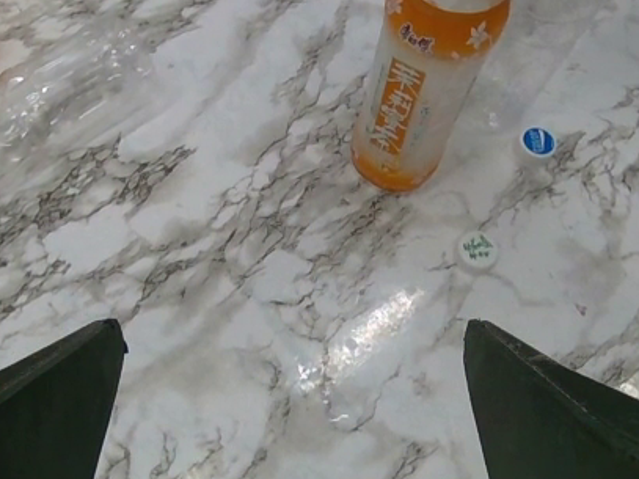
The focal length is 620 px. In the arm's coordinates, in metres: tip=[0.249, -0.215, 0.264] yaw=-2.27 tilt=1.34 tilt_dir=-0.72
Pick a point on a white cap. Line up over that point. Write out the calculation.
White cap: at (474, 247)
Where the gripper would land: (274, 472)
Gap right in the image ≈ 0.136 m
Gap up in the image ≈ 0.150 m
Image right, in the arm's axes = (cos(yaw), sin(yaw)) = (cos(-2.27), sin(-2.27)) = (-0.644, -0.765)
Image up, in the arm's axes = (-sin(yaw), cos(yaw)) = (0.765, -0.644)
Move = gap right * image right + gap up * image up = 0.136 * (-0.644, -0.765) + 0.150 * (0.765, -0.644) = (0.027, -0.201) m
Goal = tip + move = (0.249, -0.215) + (0.027, -0.201) = (0.276, -0.416) m
Distance to move = sqrt(0.027^2 + (-0.201)^2) = 0.203 m
Lined up before the move (within 0.02 m)? 0.203 >= 0.02, so no
